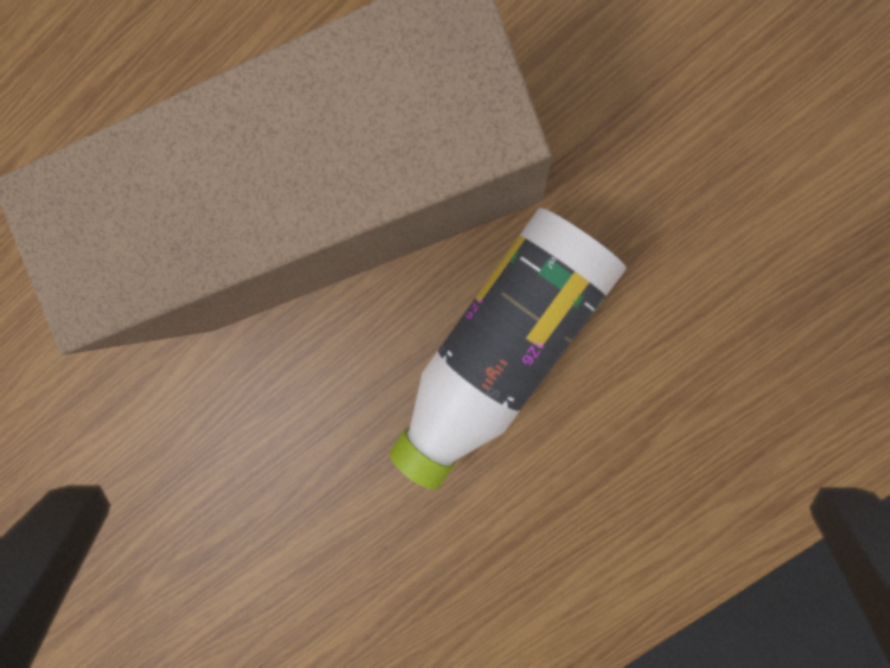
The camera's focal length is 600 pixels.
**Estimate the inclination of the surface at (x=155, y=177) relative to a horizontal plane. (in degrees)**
0

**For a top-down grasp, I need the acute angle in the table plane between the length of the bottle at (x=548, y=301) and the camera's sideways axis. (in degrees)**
55

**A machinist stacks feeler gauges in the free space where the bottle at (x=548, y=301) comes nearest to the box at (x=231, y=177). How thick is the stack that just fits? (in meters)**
0.005

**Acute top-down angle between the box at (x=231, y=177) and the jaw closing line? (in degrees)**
21

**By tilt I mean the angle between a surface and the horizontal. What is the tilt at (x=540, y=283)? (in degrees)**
9

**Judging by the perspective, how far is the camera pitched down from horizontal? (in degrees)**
81

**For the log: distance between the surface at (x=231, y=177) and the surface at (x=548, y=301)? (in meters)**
0.133

